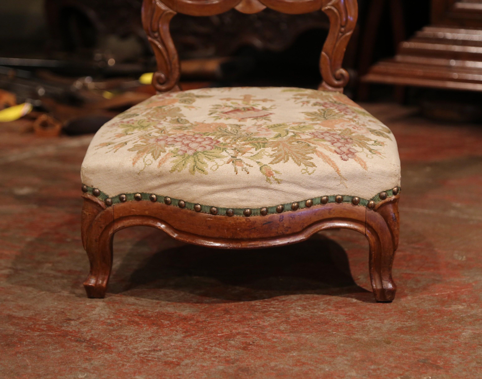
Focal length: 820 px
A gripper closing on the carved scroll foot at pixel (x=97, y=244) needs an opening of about 0.04 m.
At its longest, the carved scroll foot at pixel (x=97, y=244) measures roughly 0.15 m.
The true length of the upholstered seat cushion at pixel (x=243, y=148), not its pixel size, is 0.45 m.
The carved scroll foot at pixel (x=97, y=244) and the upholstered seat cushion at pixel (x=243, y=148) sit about 0.28 m from each other.
